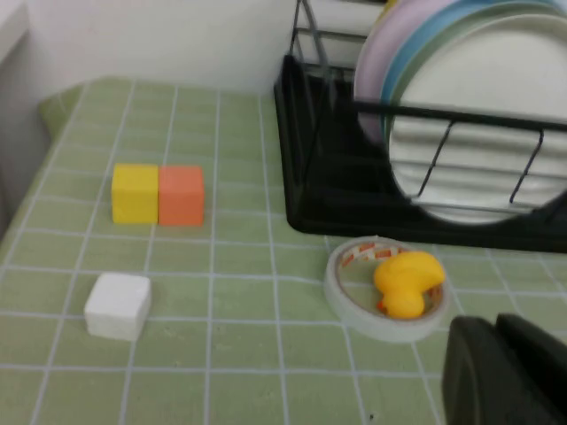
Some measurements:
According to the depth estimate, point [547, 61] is 0.451 m from the camera.
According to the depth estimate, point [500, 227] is 0.493 m from the camera.
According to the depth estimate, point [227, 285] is 0.416 m from the camera.
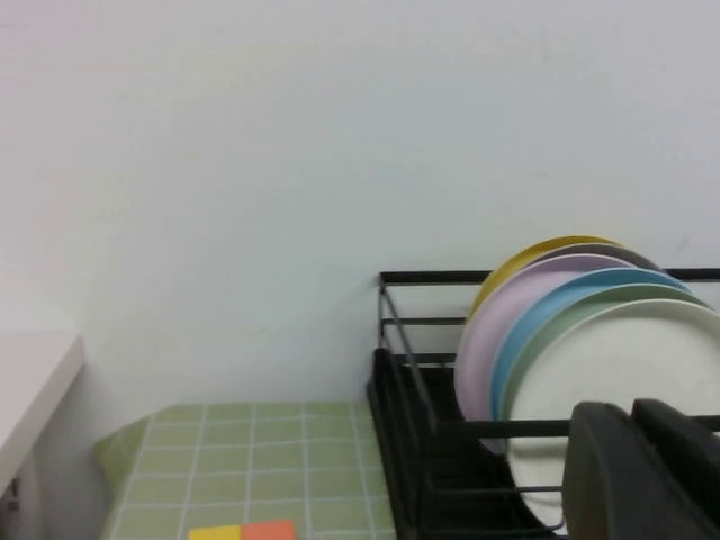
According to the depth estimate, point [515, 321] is 0.521 m from the camera.
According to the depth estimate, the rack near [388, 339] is 0.730 m from the camera.
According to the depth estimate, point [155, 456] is 0.641 m from the camera.
